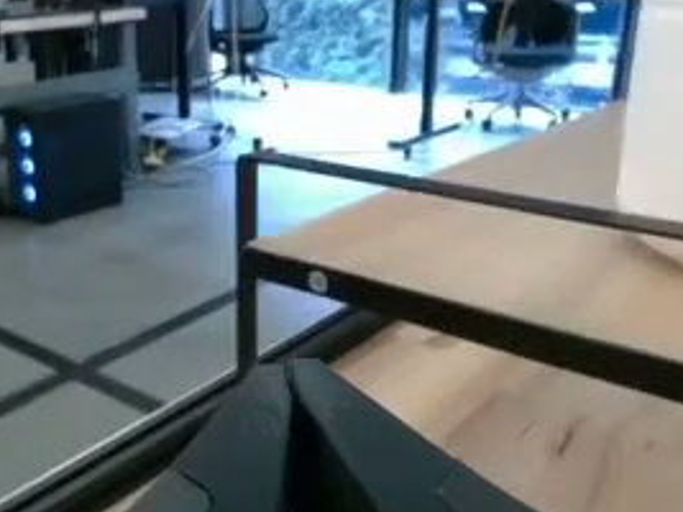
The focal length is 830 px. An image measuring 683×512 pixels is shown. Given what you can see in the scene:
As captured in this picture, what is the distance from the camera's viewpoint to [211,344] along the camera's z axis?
246.5 centimetres

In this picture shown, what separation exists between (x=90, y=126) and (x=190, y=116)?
4.568 ft

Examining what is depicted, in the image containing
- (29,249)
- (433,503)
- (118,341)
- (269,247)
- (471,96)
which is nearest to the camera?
(433,503)

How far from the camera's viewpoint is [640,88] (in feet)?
0.859

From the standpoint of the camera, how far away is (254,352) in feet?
1.057

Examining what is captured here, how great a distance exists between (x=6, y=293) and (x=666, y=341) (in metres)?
2.835

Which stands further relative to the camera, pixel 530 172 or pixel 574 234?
pixel 530 172

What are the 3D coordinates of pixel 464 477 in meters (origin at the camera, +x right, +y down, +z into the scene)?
(0.010, 0.019, 0.075)

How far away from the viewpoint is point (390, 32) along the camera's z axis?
503.0cm

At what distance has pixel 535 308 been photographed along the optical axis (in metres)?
0.257

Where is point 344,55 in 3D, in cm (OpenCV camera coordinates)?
(-0.6, -123.7, 518.3)

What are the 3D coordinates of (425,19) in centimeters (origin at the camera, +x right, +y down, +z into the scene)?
(44.2, -130.6, 470.7)

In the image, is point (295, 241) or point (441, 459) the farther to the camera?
point (295, 241)

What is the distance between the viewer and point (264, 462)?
76mm

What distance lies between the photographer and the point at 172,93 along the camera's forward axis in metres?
5.120

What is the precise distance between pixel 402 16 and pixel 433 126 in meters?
0.690

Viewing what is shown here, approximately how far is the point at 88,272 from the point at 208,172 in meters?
1.457

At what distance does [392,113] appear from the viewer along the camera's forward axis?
16.623 feet

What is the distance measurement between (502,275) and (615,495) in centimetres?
19.8

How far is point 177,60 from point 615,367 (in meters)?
4.691

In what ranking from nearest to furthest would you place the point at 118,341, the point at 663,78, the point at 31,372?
the point at 663,78 → the point at 31,372 → the point at 118,341

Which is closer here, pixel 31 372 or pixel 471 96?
pixel 31 372

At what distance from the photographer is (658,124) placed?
0.258 metres
